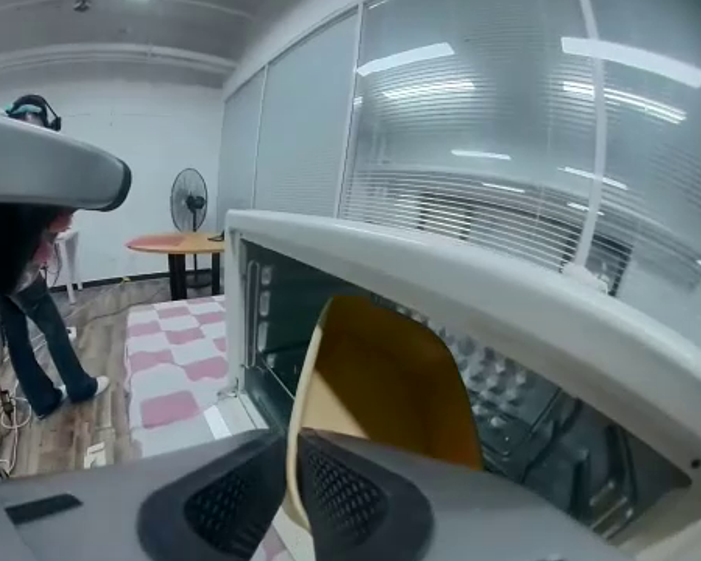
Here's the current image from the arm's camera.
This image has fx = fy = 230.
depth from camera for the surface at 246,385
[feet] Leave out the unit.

0.9

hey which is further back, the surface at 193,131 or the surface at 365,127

surface at 193,131

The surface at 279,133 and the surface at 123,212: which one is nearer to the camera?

surface at 279,133

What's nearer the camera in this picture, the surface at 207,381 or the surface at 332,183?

surface at 207,381

